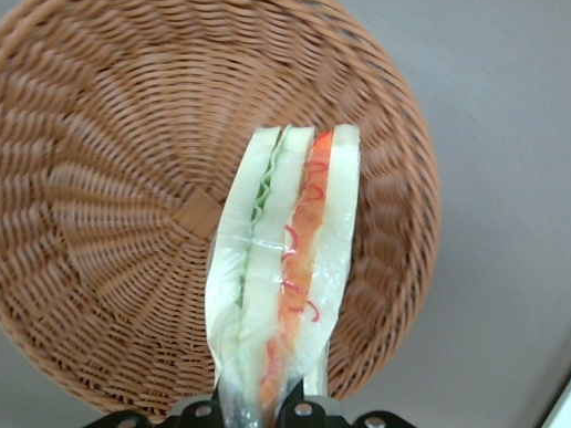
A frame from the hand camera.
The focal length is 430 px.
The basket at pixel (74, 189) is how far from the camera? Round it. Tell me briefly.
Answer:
I'd say 30 cm.
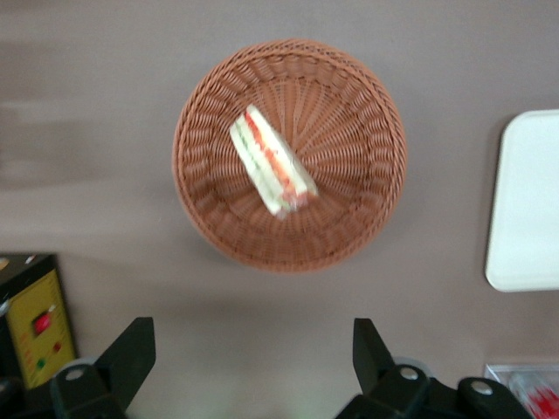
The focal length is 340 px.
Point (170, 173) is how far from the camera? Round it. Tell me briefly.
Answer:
I'd say 49 cm.
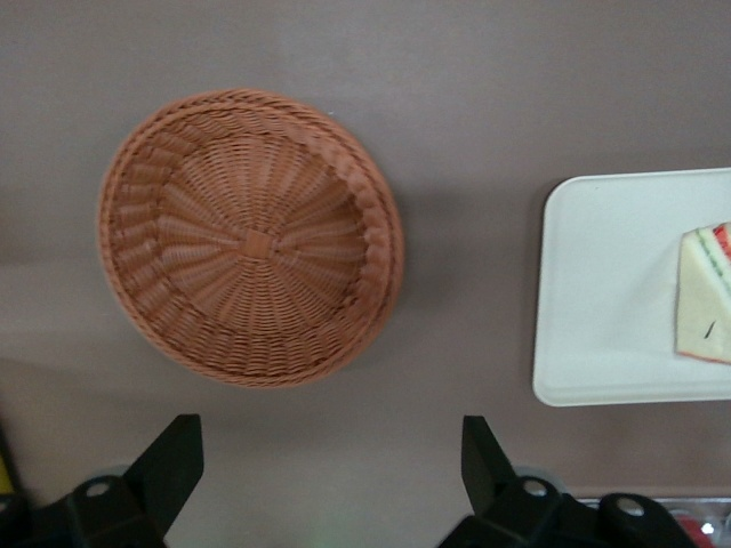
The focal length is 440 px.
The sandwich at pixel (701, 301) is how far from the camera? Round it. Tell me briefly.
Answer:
I'd say 46 cm.
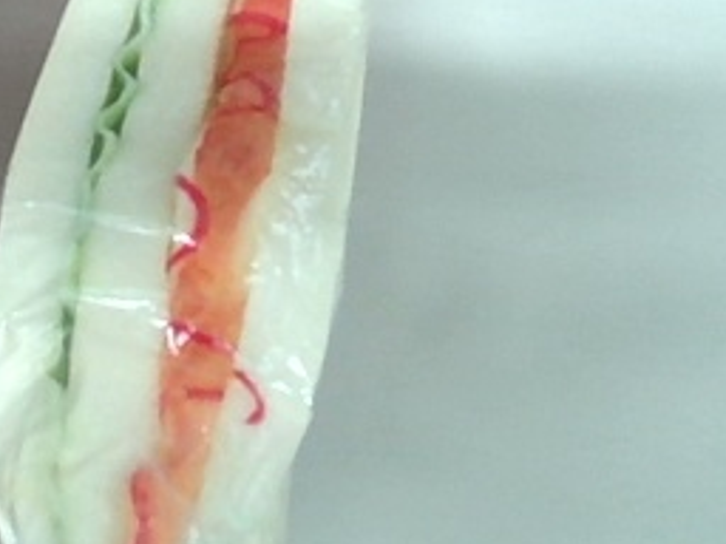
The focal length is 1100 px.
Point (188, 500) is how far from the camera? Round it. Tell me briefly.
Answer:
I'd say 13 cm.
